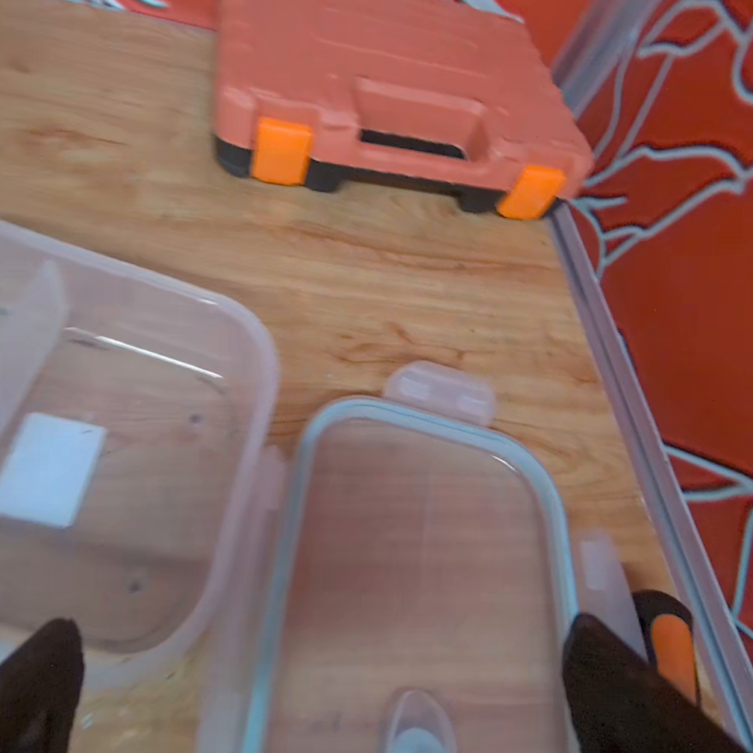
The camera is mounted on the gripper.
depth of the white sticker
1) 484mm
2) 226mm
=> 2
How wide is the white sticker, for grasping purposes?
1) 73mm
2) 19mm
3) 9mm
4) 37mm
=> 4
